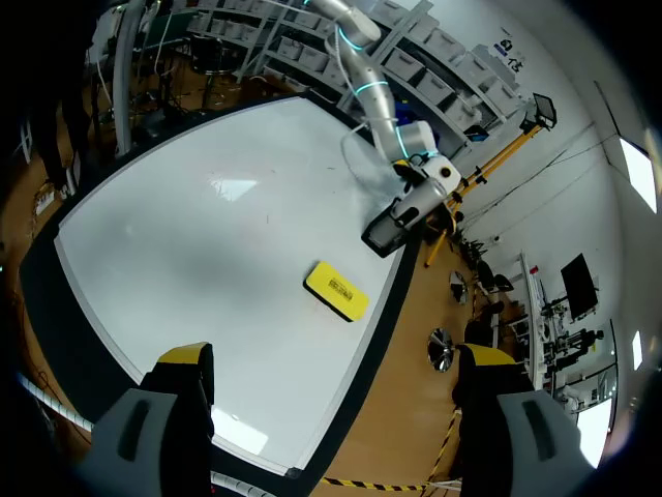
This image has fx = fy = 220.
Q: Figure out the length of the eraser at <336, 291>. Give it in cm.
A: 11.7 centimeters
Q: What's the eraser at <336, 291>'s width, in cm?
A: 5.5 centimeters
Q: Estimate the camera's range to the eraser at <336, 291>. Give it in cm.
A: 34.8 centimeters
